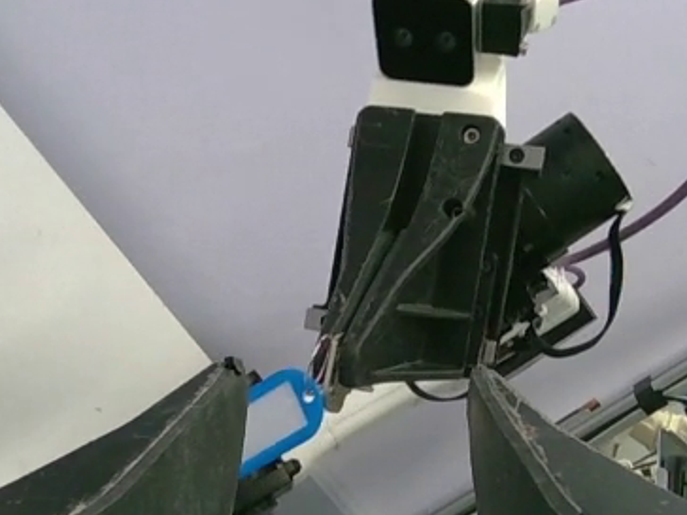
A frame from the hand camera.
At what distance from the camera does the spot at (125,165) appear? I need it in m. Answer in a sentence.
The z-distance from the camera to the spot at (125,165) is 0.94 metres.

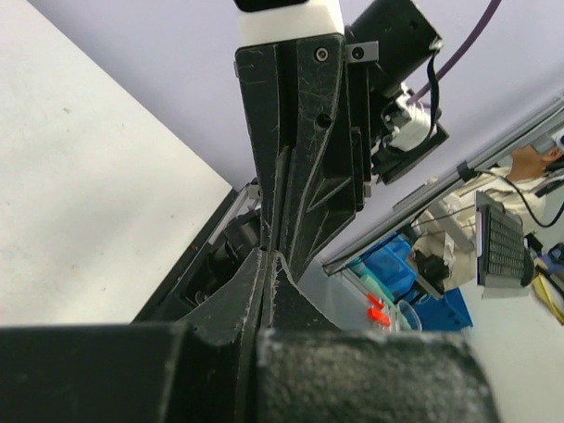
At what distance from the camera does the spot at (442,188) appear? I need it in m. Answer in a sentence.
The z-distance from the camera to the spot at (442,188) is 0.78 metres.

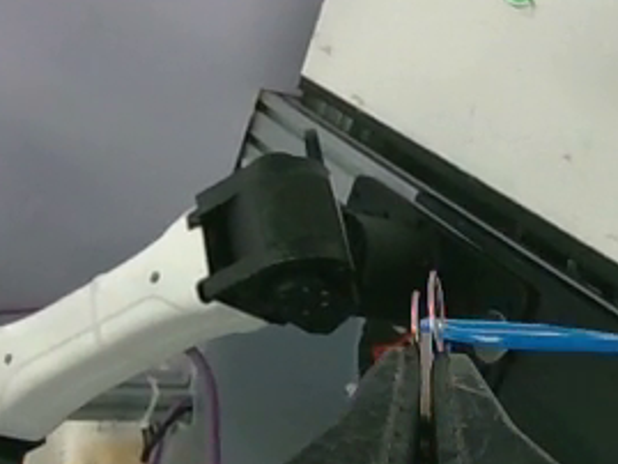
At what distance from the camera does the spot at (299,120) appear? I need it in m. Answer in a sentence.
The z-distance from the camera to the spot at (299,120) is 0.75 metres.

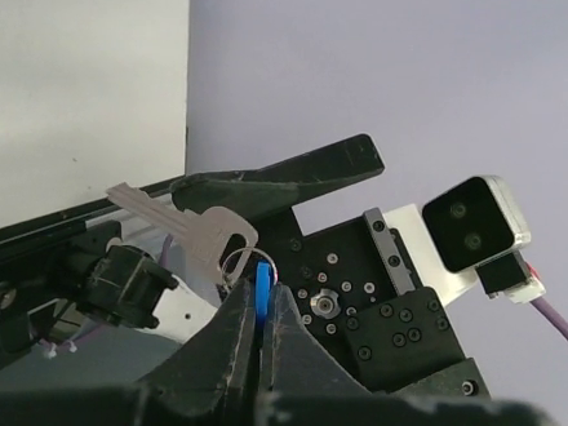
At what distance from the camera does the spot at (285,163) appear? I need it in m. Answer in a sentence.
The z-distance from the camera to the spot at (285,163) is 0.24 metres.

